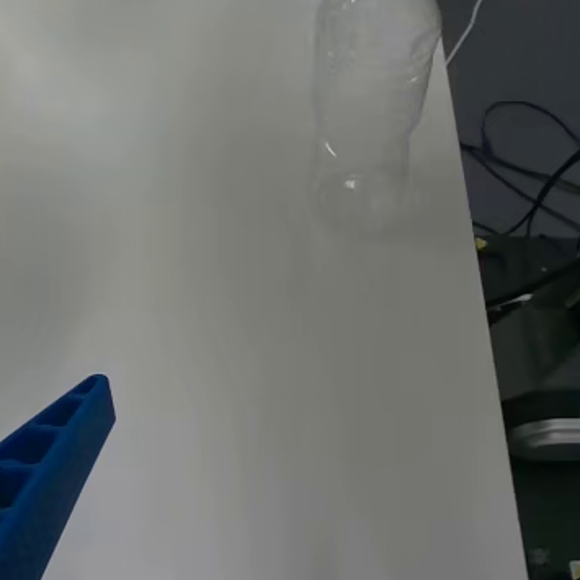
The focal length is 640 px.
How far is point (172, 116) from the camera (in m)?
0.487
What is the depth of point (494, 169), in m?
1.475
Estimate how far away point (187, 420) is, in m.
0.349
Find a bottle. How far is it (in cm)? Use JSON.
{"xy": [378, 36], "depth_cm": 30.9}
